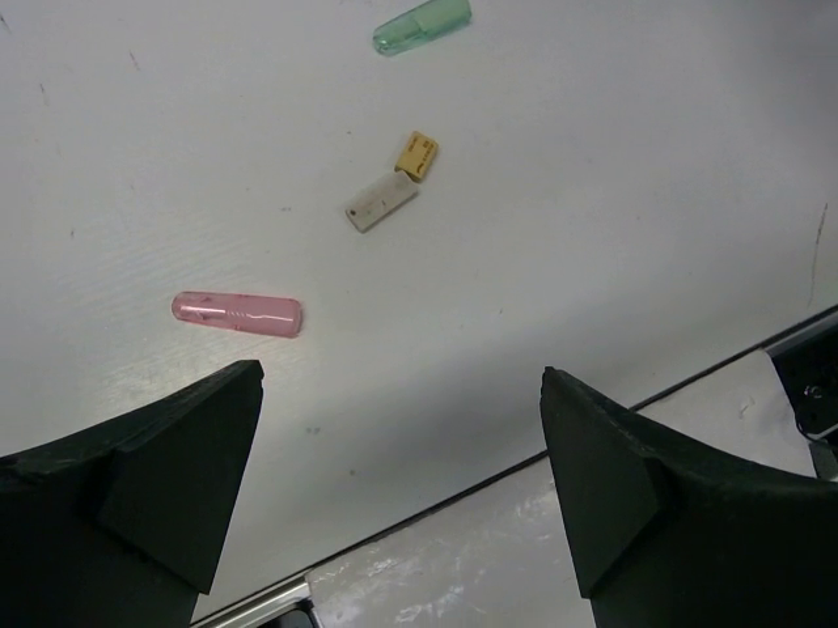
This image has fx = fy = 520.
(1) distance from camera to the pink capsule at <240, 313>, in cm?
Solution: 35.0
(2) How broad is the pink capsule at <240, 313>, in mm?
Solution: 24
